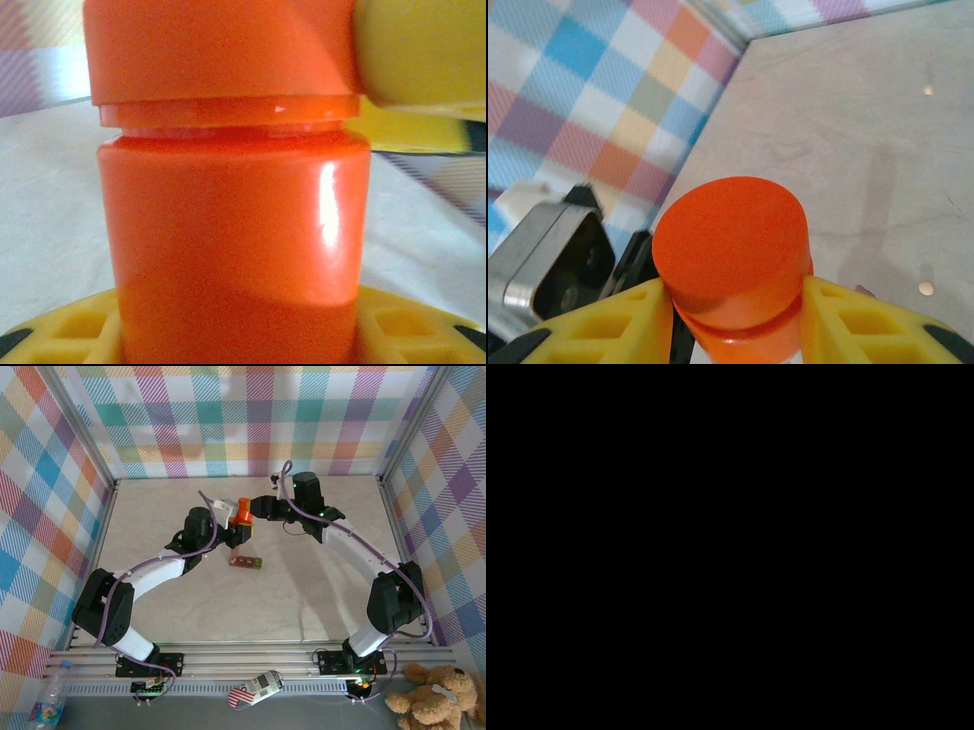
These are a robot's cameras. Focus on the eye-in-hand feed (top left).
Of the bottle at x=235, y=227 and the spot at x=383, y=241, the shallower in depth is the bottle at x=235, y=227.
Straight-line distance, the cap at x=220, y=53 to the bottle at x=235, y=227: 1.1 in.
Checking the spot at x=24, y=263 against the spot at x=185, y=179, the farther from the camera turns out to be the spot at x=24, y=263.
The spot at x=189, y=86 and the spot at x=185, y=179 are 0.6 in apart.
